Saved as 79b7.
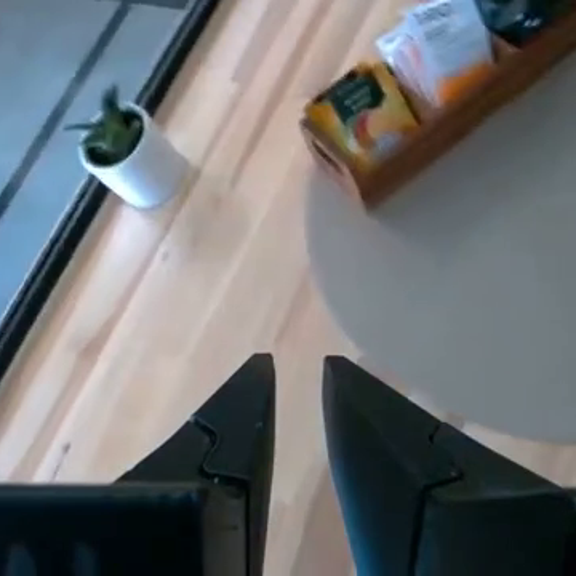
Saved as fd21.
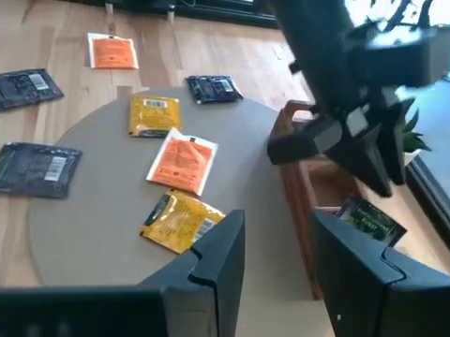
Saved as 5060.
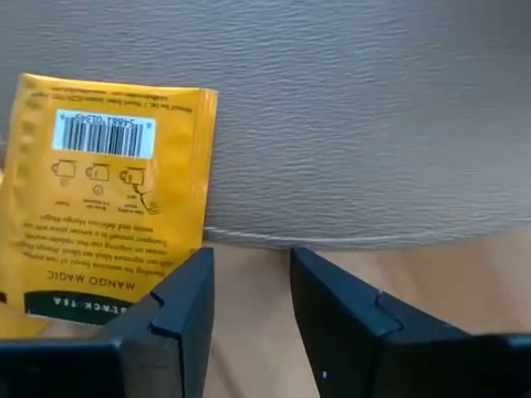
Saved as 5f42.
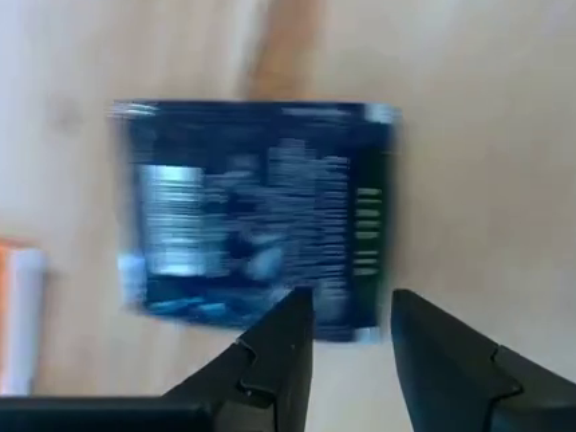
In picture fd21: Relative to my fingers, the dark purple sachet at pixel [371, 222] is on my right.
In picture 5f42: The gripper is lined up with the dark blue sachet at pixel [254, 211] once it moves 28 mm left and 20 mm up.
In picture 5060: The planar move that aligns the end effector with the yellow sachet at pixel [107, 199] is 44 mm left and 19 mm up.
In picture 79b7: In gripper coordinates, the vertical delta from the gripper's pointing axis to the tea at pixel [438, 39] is 104 mm up.
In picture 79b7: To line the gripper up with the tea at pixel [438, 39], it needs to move 127 mm right.
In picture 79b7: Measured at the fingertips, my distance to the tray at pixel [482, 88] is 391 mm.
